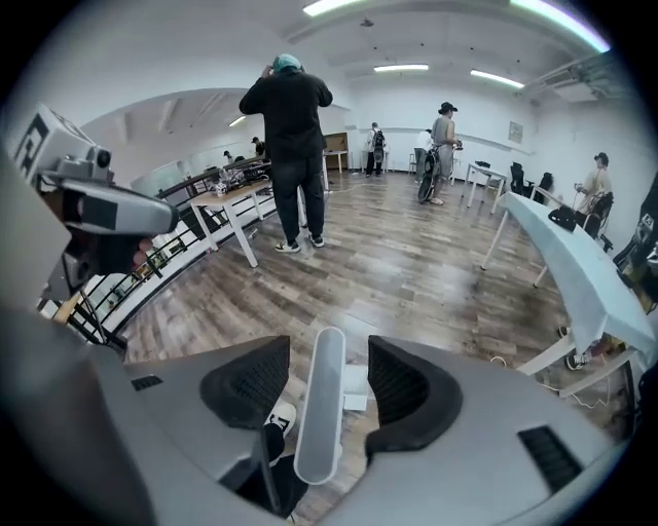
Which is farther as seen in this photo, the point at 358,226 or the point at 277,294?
the point at 358,226

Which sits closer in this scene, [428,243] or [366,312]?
[366,312]

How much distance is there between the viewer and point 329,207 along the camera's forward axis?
2582 mm

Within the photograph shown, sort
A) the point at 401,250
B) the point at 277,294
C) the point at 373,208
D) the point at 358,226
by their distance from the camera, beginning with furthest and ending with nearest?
the point at 373,208
the point at 358,226
the point at 401,250
the point at 277,294

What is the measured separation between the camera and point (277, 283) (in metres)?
1.33

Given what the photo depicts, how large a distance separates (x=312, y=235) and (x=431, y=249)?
4.187ft

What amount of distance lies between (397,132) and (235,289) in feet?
19.27

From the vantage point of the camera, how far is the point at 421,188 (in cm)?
234.5

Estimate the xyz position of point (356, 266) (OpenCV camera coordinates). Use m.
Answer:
(0.268, 0.057, 1.386)

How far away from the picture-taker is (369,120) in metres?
3.97

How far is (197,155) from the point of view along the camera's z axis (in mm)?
4767

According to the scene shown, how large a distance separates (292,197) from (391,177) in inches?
157.63

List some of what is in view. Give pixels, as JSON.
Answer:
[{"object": "walls", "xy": [402, 97]}]

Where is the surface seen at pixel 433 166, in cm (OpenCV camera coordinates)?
(179.0, -156.8, 207.1)

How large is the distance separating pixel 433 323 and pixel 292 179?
4.960 feet

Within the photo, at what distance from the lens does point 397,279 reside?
1.21m

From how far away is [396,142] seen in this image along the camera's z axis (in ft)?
13.27

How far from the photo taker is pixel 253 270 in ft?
4.93
